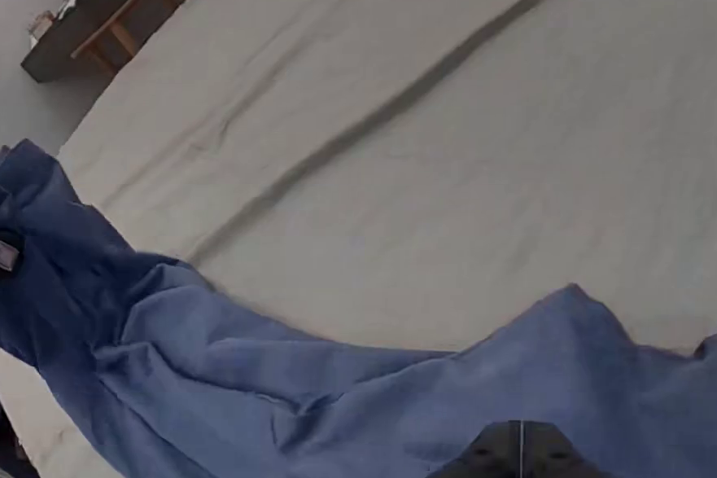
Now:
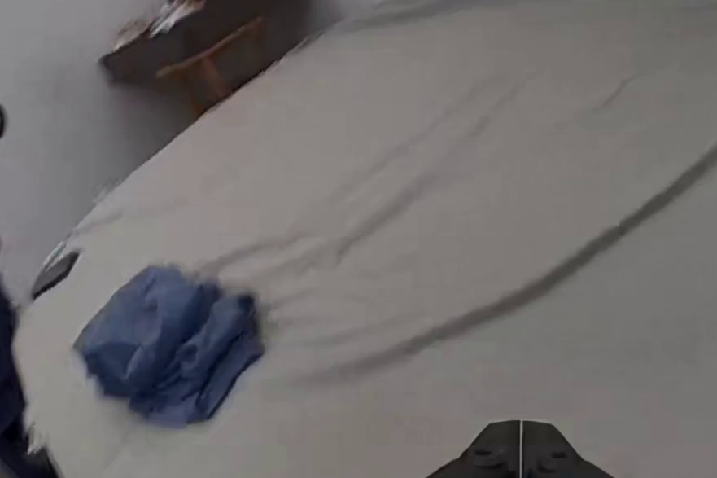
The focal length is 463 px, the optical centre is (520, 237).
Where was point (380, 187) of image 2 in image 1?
[260, 65]
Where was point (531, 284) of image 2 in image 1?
[398, 100]
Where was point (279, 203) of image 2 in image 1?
[173, 115]
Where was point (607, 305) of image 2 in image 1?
[481, 98]
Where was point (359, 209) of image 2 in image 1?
[240, 91]
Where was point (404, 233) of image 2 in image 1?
[279, 95]
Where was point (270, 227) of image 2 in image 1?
[164, 138]
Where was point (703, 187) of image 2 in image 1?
out of view
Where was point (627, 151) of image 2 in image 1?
out of view
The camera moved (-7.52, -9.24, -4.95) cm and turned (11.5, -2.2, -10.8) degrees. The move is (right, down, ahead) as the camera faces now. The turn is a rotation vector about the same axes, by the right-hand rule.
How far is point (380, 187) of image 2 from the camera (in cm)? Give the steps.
Same point in image 1: (260, 65)
Lens distortion: too large to triangulate
Estimated depth ≈ 55.7 cm
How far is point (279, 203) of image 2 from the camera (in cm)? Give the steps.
Same point in image 1: (173, 115)
Lens distortion: too large to triangulate
Estimated depth ≈ 57.5 cm
